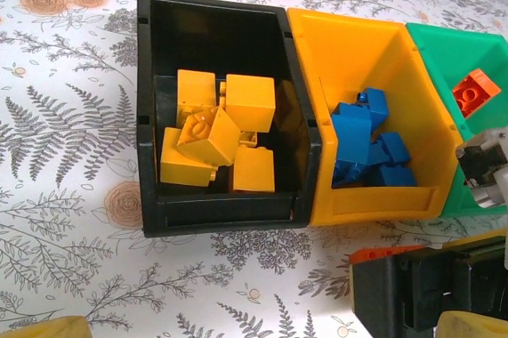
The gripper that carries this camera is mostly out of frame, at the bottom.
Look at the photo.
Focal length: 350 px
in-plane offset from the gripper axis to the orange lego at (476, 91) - right by 21.1 cm, then up by 2.4 cm
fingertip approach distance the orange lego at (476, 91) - 27.9 cm
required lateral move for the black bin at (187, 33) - left
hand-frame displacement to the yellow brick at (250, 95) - left by 0.7 cm, then up by 3.0 cm, then forward by 20.7 cm
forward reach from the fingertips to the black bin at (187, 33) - 25.3 cm
